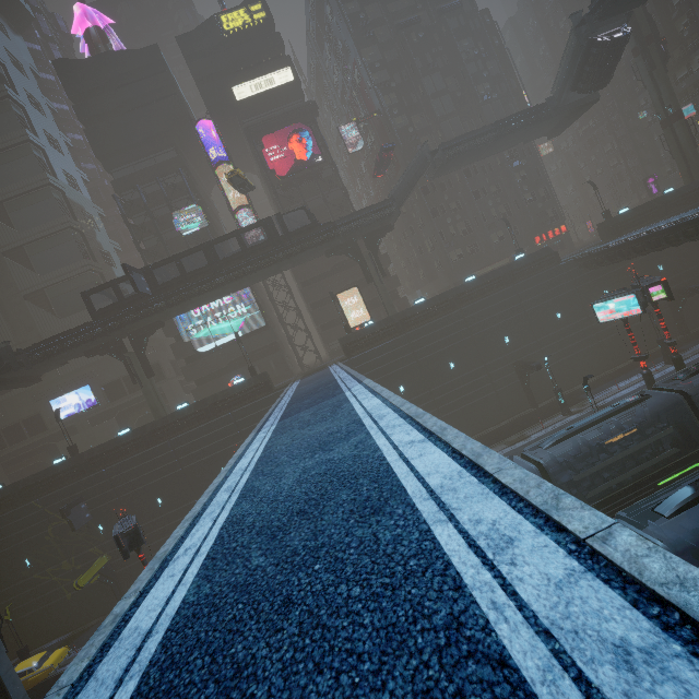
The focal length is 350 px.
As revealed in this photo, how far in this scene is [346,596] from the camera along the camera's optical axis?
2.84m

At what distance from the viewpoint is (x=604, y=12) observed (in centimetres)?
2798

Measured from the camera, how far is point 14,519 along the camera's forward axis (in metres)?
30.5

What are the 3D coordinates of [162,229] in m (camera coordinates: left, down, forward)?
(23.08, -14.74, 43.06)

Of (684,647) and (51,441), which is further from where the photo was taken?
(51,441)

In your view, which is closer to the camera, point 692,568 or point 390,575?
point 692,568

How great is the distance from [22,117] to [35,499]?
161 feet

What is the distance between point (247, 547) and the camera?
4.42 meters

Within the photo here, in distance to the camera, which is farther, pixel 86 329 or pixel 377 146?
pixel 377 146

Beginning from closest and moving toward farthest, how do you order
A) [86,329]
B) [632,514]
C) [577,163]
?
1. [632,514]
2. [86,329]
3. [577,163]

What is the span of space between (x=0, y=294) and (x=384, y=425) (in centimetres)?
5910

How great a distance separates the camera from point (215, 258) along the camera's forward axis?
3256 cm

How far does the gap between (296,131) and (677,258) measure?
4412cm

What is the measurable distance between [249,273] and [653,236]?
33.7 metres

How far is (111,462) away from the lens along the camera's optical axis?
3247 cm

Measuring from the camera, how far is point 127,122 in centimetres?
4147

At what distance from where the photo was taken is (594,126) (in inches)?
2707

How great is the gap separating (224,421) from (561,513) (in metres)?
32.7

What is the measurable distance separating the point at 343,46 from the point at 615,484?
55728mm

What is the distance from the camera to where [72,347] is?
105ft

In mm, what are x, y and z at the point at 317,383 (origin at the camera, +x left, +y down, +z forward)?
(1952, 2084, 21172)

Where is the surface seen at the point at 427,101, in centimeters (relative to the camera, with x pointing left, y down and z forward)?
(-987, -3141, 4419)

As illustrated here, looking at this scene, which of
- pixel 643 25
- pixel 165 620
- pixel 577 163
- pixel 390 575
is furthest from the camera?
pixel 577 163
